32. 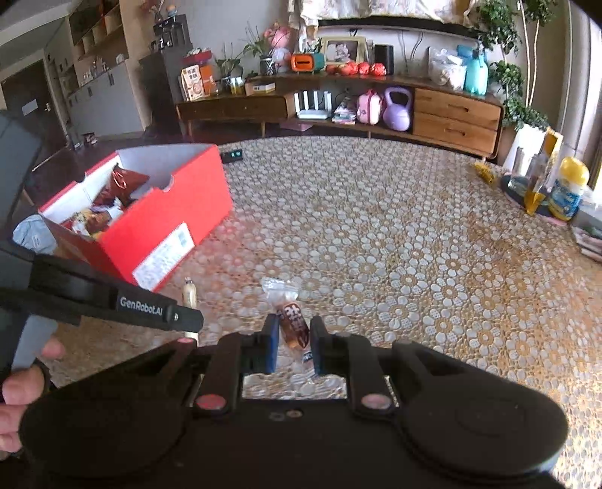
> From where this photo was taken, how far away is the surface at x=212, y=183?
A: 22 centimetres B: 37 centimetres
B
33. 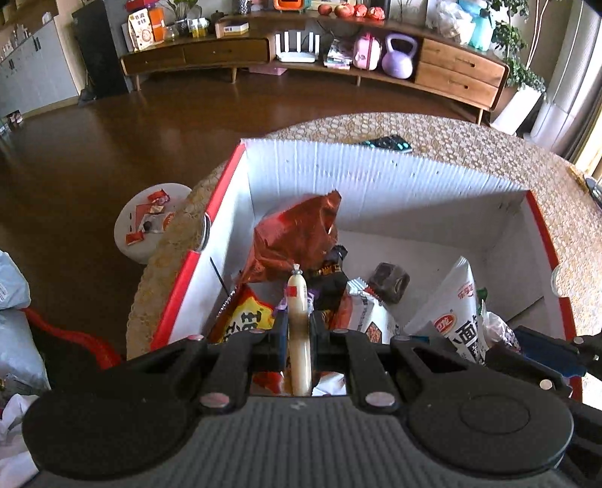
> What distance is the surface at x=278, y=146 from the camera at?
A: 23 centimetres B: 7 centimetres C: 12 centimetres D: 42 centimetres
A
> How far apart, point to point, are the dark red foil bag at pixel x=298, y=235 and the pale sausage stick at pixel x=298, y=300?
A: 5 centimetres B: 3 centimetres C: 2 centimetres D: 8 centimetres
D
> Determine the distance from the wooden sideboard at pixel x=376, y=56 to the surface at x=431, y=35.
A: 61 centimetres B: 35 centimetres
B
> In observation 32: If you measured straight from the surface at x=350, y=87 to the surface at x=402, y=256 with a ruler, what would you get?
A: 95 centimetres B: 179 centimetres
B
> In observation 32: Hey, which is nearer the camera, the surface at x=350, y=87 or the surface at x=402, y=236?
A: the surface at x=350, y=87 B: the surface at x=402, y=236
B
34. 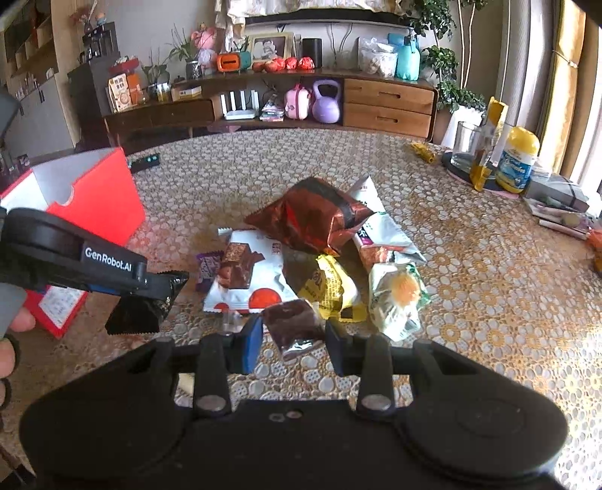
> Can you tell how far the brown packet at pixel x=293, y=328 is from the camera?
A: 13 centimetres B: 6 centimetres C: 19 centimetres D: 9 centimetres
A
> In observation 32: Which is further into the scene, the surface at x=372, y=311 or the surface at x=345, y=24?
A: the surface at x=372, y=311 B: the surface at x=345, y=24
B
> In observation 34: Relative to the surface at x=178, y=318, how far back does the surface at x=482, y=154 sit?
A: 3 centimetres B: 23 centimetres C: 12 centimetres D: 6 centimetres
C
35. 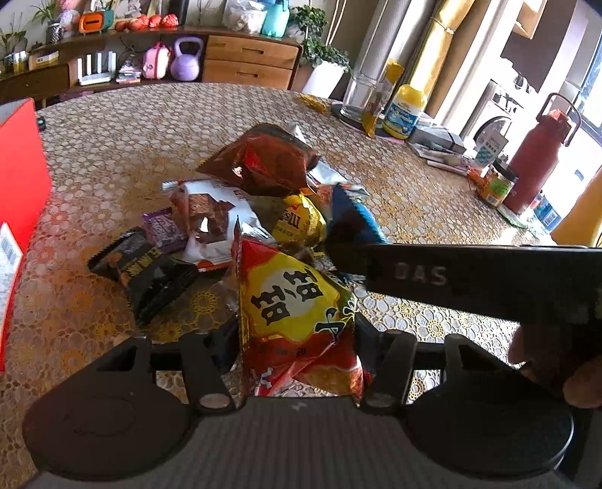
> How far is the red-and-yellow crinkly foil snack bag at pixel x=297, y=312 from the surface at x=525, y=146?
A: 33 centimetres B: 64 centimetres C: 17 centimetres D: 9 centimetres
B
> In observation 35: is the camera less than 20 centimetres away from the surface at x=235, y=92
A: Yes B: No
B
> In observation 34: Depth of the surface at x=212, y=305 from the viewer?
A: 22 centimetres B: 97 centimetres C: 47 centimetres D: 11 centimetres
A
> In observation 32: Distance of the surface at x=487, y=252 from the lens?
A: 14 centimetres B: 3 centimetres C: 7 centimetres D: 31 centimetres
D
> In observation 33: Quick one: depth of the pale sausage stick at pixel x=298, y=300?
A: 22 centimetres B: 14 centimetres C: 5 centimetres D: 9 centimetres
B
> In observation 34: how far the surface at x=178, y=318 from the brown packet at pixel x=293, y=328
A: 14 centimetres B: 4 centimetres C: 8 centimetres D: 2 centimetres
A
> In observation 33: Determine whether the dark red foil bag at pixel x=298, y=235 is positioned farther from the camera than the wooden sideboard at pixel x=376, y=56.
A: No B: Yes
A
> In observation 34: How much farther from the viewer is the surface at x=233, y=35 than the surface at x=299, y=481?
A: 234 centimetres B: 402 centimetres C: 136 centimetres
C
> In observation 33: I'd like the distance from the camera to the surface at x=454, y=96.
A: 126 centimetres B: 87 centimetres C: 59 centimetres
A
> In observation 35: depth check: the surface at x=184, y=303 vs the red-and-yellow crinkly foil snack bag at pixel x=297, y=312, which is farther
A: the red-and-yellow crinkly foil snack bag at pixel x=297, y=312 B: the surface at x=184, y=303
B
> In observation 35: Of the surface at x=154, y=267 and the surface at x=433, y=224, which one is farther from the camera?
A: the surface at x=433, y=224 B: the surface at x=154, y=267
A
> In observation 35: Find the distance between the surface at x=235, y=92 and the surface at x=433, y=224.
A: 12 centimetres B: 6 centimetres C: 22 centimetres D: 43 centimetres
D
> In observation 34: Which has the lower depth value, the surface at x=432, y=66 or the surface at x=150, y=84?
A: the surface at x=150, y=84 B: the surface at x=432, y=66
B
